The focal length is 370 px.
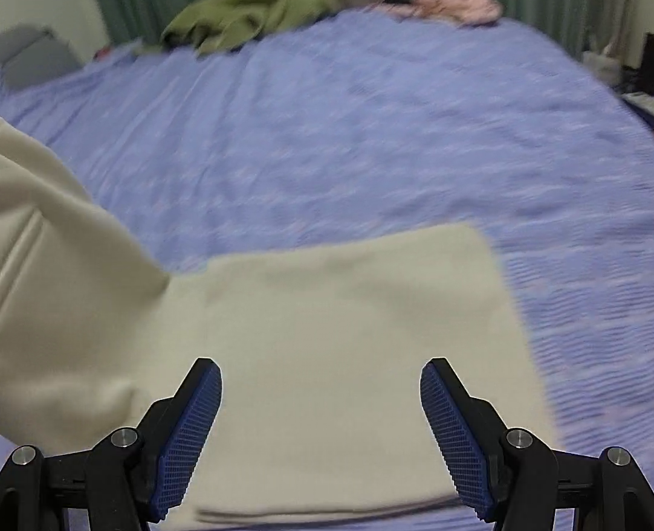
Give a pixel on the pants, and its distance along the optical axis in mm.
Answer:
[314,341], 332 mm

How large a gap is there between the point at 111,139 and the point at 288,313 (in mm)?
597

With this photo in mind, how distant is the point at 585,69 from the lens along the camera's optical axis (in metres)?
0.740

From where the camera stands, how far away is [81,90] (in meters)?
0.915

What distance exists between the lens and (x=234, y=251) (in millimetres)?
416

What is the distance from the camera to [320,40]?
85.3 centimetres

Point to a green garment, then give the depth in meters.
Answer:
(248, 7), 0.954 meters

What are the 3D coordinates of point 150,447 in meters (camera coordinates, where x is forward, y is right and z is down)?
(0.071, -0.040, 0.042)

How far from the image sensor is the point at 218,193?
0.484m

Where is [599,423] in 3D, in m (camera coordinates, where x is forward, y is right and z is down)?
(0.250, 0.249, 0.144)

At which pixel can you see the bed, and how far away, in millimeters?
[375,136], 523 millimeters

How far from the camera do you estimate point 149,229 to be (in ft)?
1.512

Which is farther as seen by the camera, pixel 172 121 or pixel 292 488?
pixel 172 121

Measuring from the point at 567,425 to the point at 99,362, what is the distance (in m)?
0.412

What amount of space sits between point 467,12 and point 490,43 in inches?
8.37

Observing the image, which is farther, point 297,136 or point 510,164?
point 297,136

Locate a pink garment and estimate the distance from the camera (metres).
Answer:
(456, 4), 0.942 metres

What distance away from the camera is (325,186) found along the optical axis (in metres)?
0.467

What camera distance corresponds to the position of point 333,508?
231mm

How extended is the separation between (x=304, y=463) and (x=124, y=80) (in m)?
1.187

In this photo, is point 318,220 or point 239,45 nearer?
point 318,220
